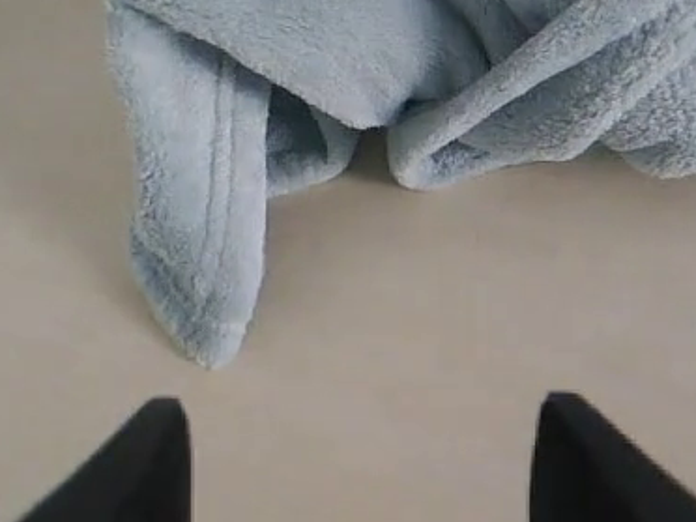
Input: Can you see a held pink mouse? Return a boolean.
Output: False
Input: Less than 200 millimeters from the camera: is that where the towel near (519, 14) is? Return a boolean. (Use null if it's out of view.)
Output: False
